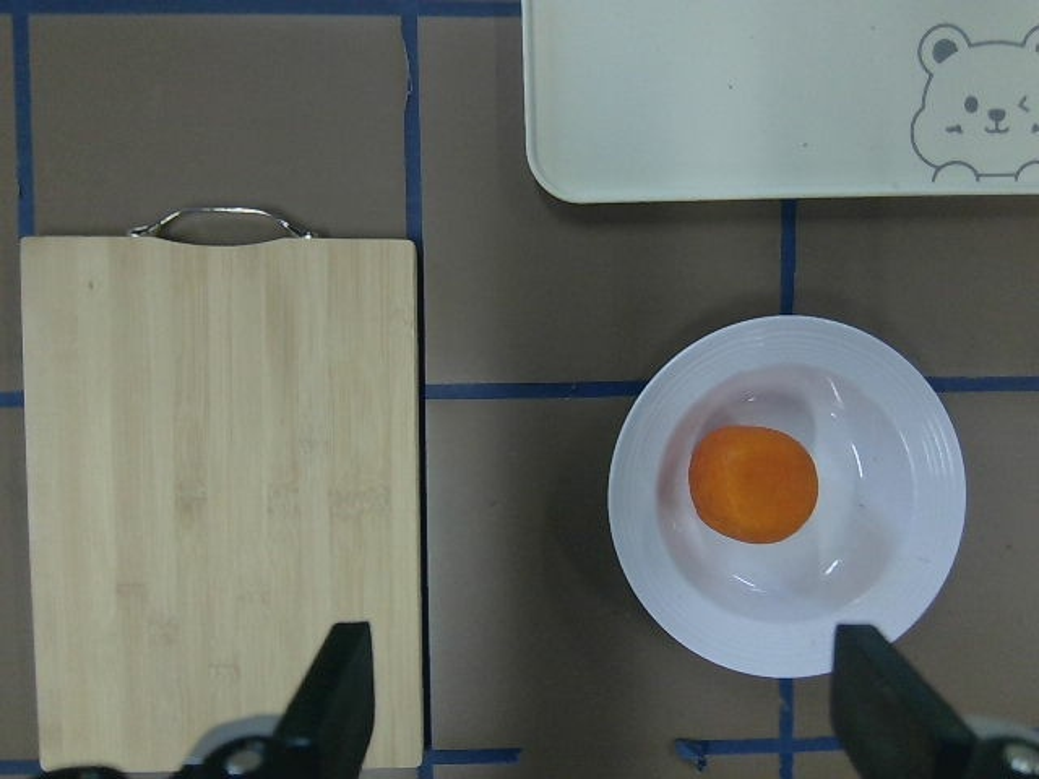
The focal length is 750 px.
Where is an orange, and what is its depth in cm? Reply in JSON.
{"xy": [752, 474], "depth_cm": 46.7}
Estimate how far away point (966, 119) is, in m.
0.512
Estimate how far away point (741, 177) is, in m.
0.509
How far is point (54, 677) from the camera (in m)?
0.481
